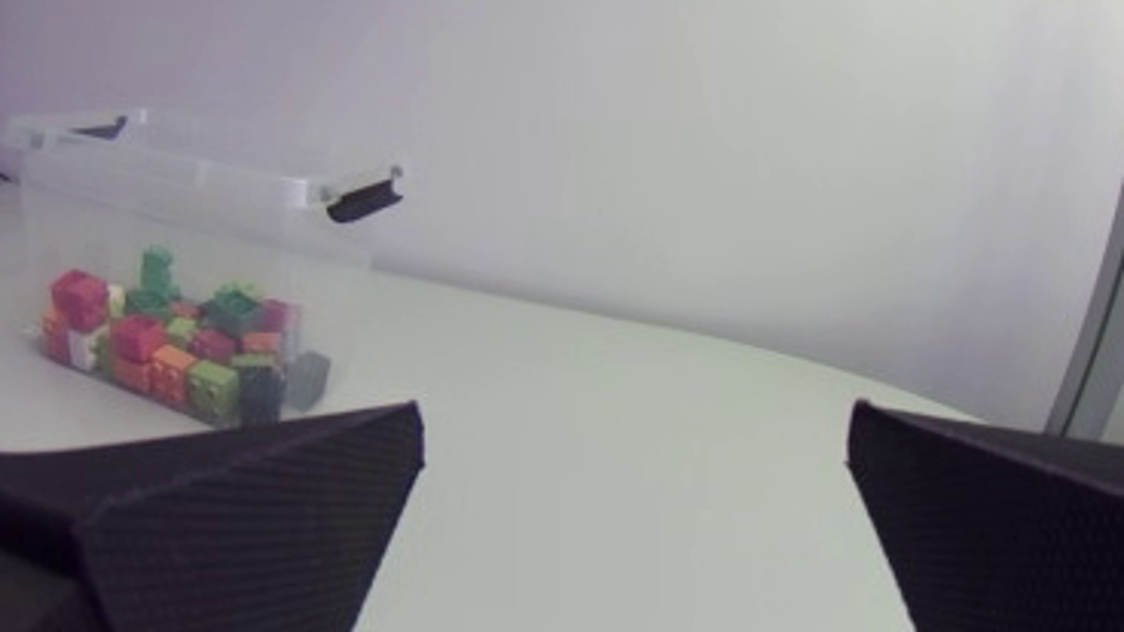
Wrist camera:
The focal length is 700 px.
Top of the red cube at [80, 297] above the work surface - 7 cm
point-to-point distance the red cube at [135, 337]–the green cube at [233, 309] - 10 cm
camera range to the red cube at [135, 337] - 37 cm
